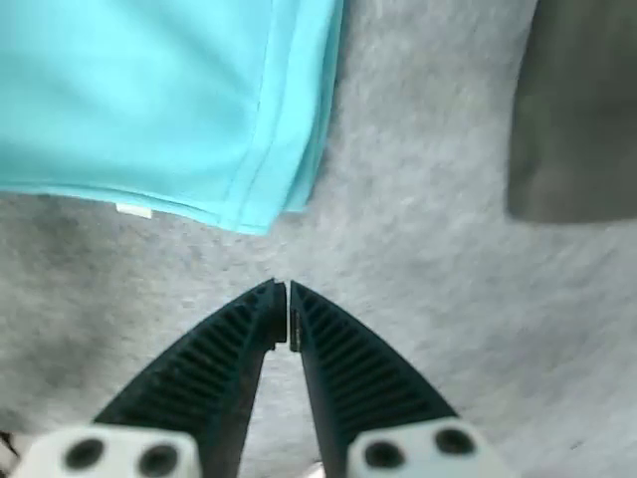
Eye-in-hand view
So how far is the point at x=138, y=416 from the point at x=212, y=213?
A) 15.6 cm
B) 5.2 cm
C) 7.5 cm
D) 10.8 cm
D

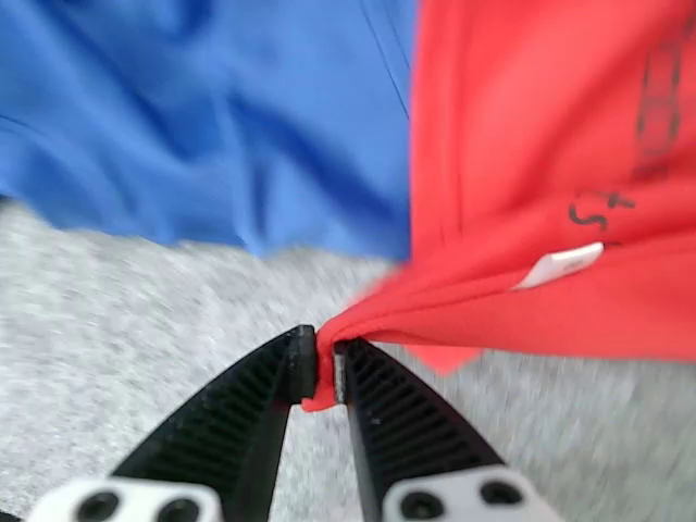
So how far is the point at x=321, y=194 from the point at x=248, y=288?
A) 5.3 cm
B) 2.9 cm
A

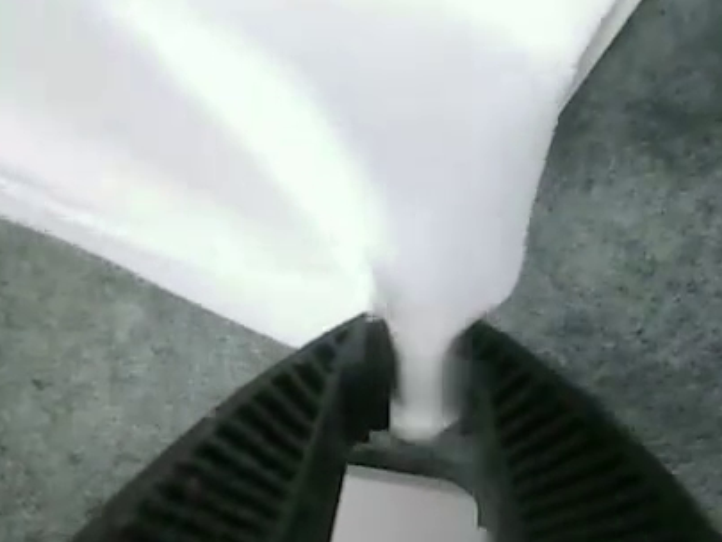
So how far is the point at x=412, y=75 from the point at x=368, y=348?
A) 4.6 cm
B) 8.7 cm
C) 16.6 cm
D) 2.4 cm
A

